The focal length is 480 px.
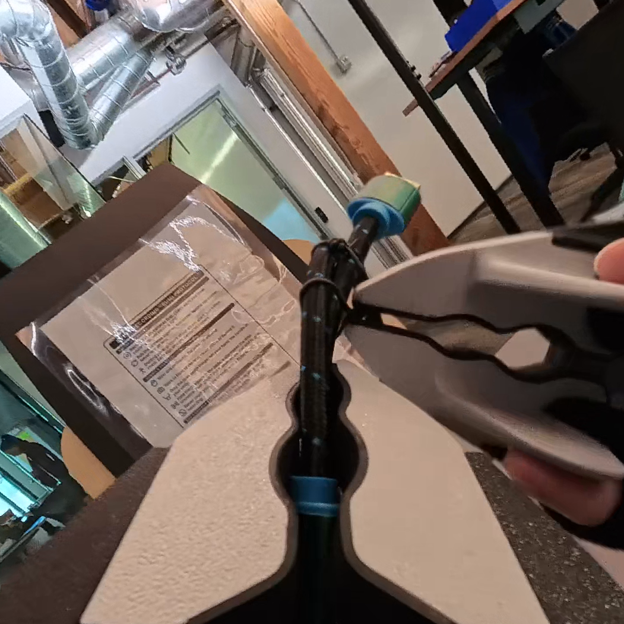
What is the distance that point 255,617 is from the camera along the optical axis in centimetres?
6.2

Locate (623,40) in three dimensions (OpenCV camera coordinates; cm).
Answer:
(77.0, -64.2, 130.9)

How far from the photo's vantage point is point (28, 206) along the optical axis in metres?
5.040

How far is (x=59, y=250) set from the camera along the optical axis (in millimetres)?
576

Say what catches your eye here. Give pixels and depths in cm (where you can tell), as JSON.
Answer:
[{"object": "black braided HDMI cable", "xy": [316, 326]}, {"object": "plastic sheet", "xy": [148, 326], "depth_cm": 48.8}]

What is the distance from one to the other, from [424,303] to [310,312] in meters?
0.034

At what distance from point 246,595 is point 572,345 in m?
0.114

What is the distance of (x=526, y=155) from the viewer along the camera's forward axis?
112.07 inches

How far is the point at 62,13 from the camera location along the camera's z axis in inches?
155.70

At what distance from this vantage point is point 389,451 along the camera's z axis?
0.297 feet

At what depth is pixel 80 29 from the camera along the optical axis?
13.253ft

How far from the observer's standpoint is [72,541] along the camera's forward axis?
0.070m

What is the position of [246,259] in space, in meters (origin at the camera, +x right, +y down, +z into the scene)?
(-0.066, -0.047, 0.520)
